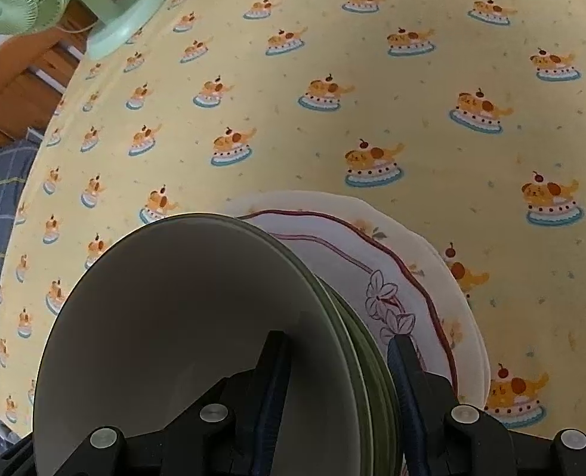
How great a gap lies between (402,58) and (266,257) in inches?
8.89

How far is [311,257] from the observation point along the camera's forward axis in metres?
0.18

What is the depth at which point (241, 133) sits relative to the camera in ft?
0.93

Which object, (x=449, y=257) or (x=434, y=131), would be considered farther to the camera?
(x=434, y=131)

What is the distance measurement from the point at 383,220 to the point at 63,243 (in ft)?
1.12

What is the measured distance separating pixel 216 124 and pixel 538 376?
295 mm

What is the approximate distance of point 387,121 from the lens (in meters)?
0.23

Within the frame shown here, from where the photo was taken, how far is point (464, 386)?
13.4cm

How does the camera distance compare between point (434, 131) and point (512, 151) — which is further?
point (434, 131)

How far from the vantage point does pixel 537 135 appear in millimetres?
190

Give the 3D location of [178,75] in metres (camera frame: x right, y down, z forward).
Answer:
(-0.124, -0.171, 0.350)

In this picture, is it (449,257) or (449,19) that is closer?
(449,257)

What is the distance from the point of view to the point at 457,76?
0.737 feet

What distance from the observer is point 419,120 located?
0.23 meters

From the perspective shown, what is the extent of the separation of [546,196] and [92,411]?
0.836 ft

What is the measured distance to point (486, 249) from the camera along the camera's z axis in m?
0.18

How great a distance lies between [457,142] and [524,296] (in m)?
0.10

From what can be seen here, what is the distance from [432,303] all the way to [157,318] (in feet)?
0.36

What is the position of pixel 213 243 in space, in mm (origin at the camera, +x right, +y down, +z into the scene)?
(-24, 2, 108)

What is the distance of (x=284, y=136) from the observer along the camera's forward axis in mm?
264

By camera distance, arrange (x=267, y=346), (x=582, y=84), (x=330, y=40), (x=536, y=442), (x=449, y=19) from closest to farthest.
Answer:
(x=536, y=442) → (x=267, y=346) → (x=582, y=84) → (x=449, y=19) → (x=330, y=40)

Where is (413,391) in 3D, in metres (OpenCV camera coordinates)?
(0.030, 0.039, 0.084)

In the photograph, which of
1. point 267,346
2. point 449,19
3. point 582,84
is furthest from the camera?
point 449,19
